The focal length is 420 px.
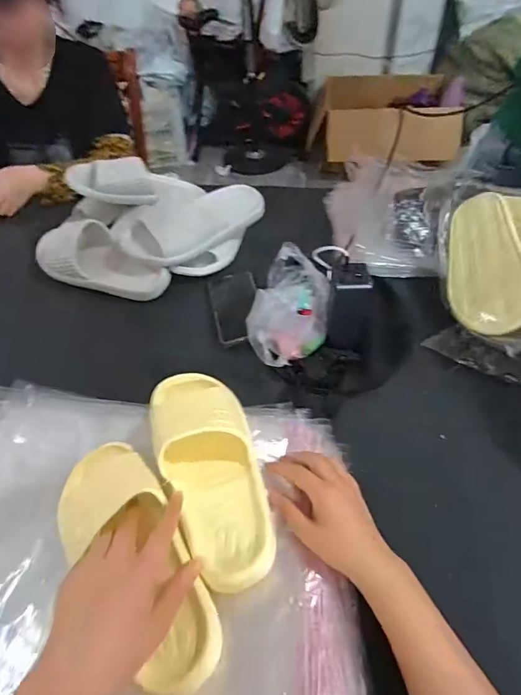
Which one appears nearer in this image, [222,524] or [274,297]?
[222,524]

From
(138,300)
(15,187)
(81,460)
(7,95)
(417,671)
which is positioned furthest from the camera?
(7,95)

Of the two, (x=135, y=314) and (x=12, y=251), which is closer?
(x=135, y=314)

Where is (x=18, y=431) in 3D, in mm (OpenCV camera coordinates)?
(-274, 95, 476)

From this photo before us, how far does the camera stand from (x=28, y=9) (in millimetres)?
980

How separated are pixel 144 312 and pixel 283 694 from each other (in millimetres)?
575

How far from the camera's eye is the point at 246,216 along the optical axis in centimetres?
77.8

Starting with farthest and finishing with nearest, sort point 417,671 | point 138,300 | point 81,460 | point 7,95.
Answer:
point 7,95 > point 138,300 > point 81,460 > point 417,671

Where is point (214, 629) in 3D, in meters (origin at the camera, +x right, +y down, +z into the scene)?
(-0.038, 0.234, 0.349)

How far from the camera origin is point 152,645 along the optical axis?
31.8 cm

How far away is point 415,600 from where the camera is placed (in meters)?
0.355

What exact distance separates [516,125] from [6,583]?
3.487 ft

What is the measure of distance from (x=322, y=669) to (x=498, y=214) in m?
0.634

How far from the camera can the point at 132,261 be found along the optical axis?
0.735m

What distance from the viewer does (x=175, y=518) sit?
1.271 feet

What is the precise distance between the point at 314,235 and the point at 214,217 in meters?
0.452

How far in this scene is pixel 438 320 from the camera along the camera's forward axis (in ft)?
2.168

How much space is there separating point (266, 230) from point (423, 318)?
630 mm

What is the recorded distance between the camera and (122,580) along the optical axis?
0.334 m

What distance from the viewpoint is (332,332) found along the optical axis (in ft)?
2.030

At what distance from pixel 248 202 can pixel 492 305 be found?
0.447m

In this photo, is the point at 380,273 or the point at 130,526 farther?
the point at 380,273

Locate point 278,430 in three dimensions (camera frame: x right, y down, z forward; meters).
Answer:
(0.022, 0.101, 0.513)
